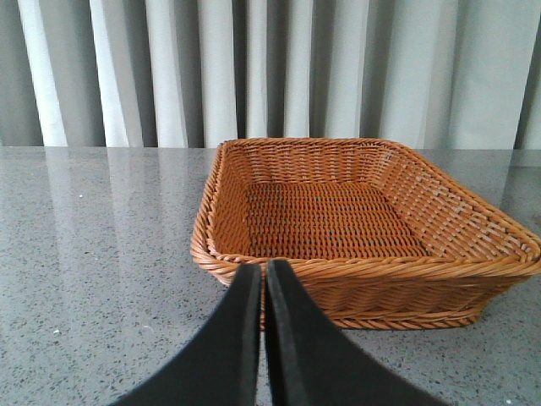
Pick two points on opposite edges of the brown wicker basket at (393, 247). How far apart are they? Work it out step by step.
True size: about 26.9 cm
Opposite edges: (208, 181), (514, 283)
Apparent size = sqrt((514 - 208)^2 + (283 - 181)^2) = 323 px
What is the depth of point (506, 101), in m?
0.75
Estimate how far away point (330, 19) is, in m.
0.72
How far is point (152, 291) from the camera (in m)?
0.35
